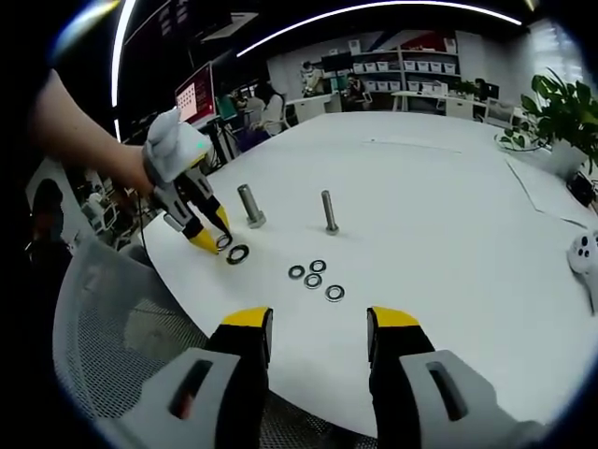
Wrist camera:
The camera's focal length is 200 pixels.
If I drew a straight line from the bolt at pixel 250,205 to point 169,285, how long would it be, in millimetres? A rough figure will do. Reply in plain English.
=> Roughly 189 mm in a straight line.
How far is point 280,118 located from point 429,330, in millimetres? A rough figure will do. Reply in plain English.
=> 2595 mm
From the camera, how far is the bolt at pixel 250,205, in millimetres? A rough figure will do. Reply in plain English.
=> Maybe 291 mm.
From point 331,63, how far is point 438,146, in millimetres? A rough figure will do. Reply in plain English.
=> Straight line: 3938 mm.
